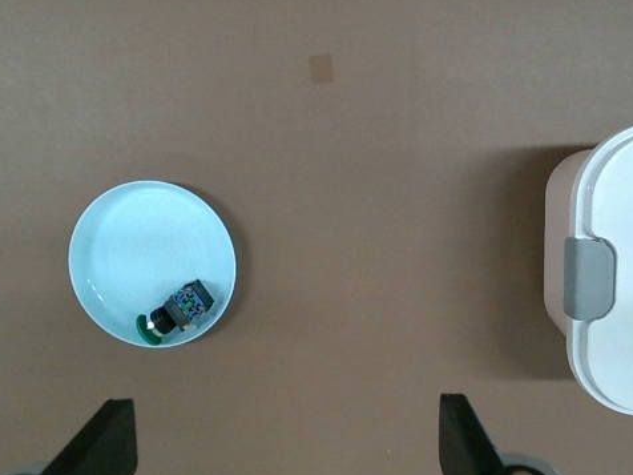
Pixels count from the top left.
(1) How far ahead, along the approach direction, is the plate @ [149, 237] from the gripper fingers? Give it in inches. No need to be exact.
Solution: 16in
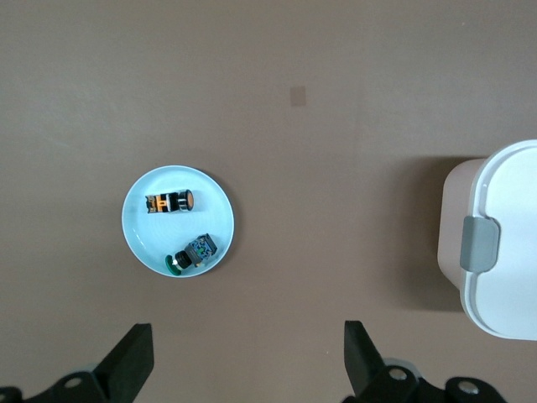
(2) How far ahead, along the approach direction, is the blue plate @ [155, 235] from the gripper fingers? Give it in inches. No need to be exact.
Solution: 15in
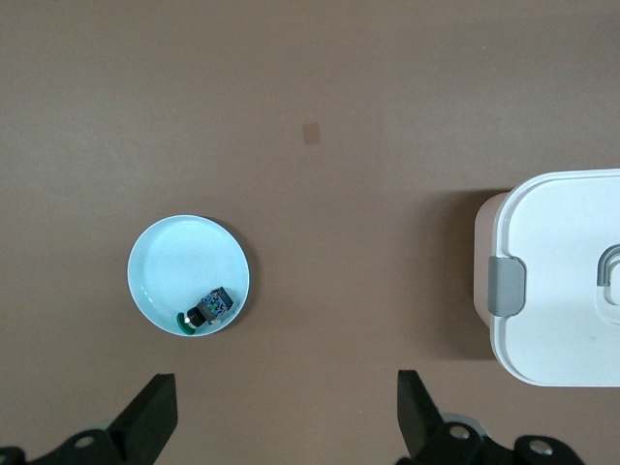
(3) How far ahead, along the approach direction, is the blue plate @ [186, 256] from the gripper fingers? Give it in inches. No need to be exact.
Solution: 16in
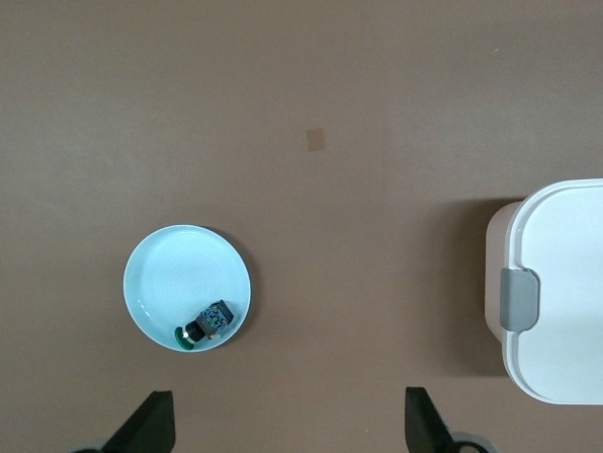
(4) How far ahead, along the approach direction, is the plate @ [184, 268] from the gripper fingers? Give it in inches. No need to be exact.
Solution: 16in
